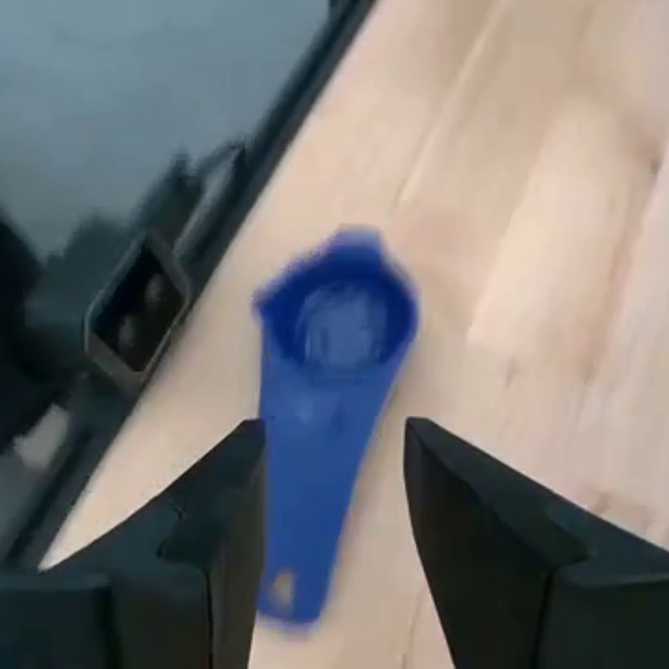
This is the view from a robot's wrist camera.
### Could you work out how far sideways the hand must move to line up with the black frame rail @ (x=350, y=140)? (in millimeters)
right 19

### After a 300 millimetres push forward along its pointing axis, is the end effector still shy of the black frame rail @ (x=350, y=140)? Write 1 for yes and 0 for no.
0

### Looking at the wrist camera feed, what's the up/down separation between the black frame rail @ (x=350, y=140) and the gripper's pointing line? (in millimeters)
up 44

